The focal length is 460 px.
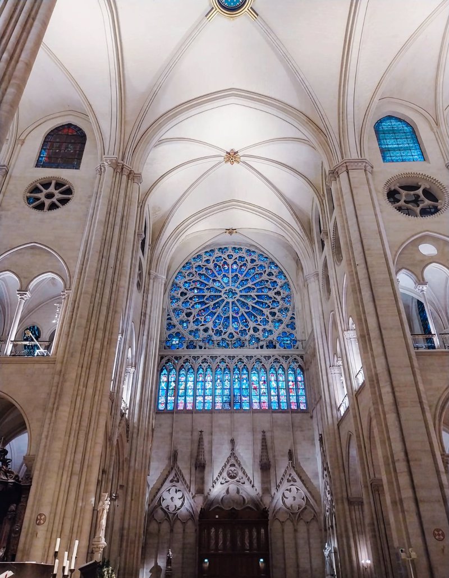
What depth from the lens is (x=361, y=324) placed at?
11.2 metres

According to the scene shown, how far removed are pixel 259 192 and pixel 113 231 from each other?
395 inches

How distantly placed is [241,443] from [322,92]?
1438 centimetres

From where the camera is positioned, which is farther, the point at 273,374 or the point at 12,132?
the point at 273,374

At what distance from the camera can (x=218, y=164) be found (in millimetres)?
19672

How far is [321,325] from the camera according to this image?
61.8 ft

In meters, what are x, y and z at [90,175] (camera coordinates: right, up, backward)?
(-4.28, 3.64, -14.74)

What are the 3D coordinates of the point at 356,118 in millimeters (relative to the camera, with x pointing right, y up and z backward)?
(4266, 5506, -14875)

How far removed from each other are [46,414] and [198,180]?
12671mm

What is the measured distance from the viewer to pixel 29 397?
1074cm

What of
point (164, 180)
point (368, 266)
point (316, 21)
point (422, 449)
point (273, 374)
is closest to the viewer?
point (422, 449)

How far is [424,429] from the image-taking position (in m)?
9.62

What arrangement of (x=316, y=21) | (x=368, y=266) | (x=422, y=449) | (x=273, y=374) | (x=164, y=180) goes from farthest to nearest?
(x=273, y=374) → (x=164, y=180) → (x=316, y=21) → (x=368, y=266) → (x=422, y=449)

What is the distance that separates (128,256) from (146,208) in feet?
21.7

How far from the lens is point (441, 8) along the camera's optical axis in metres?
13.7

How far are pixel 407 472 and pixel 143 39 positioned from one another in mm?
13936

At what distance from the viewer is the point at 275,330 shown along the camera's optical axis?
23375 millimetres

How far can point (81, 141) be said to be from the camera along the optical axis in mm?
15789

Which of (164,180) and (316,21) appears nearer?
(316,21)

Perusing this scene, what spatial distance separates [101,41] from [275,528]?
18.6 meters

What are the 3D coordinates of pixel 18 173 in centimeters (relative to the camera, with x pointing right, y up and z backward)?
(-654, 368, -1466)

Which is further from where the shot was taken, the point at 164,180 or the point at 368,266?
the point at 164,180

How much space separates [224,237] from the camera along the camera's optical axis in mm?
25234
